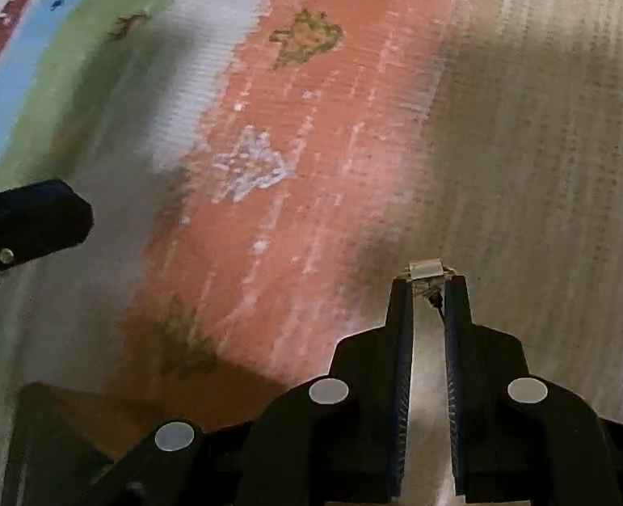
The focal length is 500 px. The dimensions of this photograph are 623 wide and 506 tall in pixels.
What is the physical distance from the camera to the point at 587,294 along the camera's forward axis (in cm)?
15.4

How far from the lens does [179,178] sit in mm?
235

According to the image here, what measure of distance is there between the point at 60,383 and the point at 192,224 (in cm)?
11.7

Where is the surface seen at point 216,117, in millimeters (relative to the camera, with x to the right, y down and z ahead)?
(-49, -64, 237)

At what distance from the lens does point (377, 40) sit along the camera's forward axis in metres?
0.213

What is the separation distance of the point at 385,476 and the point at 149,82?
255 millimetres

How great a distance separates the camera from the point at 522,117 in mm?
178

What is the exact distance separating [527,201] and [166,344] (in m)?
0.165

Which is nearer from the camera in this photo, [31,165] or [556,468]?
[556,468]

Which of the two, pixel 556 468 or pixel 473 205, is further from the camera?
pixel 473 205

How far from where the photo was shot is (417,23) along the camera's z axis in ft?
0.680

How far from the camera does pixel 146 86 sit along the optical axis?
0.264 meters

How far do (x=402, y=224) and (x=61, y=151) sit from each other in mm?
221

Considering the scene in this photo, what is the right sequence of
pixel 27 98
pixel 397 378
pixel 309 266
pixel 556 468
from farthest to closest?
pixel 27 98 → pixel 309 266 → pixel 397 378 → pixel 556 468

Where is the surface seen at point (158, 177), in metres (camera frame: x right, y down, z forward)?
(-0.078, -0.035, 0.241)

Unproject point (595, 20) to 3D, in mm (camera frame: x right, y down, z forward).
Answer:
(122, -102, 174)

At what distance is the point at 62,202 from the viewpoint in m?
0.166

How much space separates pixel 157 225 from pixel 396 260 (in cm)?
11.8

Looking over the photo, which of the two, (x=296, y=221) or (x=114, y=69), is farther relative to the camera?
(x=114, y=69)

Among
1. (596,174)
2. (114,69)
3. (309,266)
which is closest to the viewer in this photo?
(596,174)

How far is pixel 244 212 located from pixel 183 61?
10.7 centimetres

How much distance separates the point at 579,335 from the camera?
152 mm

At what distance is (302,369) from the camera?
19.0 centimetres
